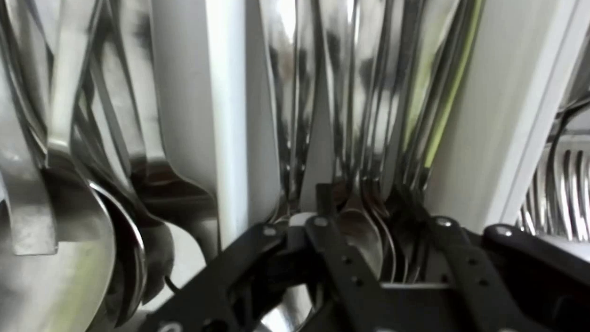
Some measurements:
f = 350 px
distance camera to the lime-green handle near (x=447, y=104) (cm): 16
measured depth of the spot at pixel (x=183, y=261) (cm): 17
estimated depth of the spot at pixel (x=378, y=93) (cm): 16
